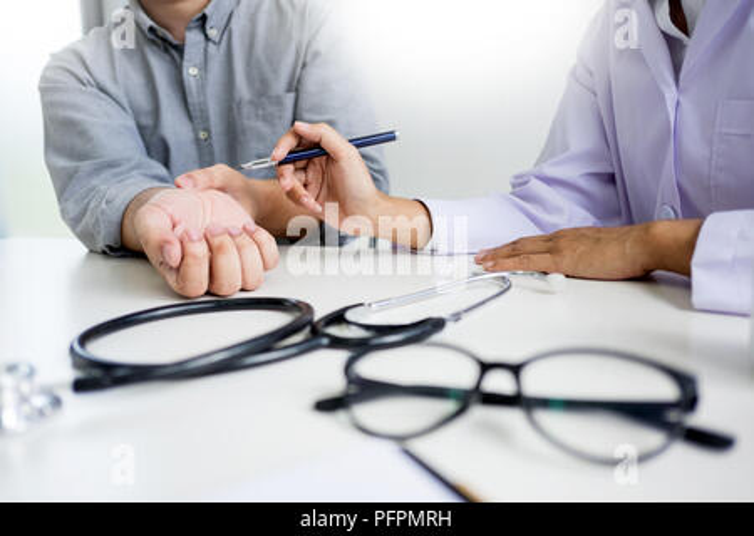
Query: Need the closer of the black-framed eyeglasses and the pen at (x=322, y=151) to the camera. Tell me briefly.
Result: The black-framed eyeglasses is in front.
Query: Looking at this picture, how long is the pen at (x=322, y=151)? Roughly is fine. Tell me briefly.
Result: 0.12 metres or so.
Query: The black-framed eyeglasses: how long? Roughly is fine. Tell me briefly.
Result: It's 0.17 metres long.
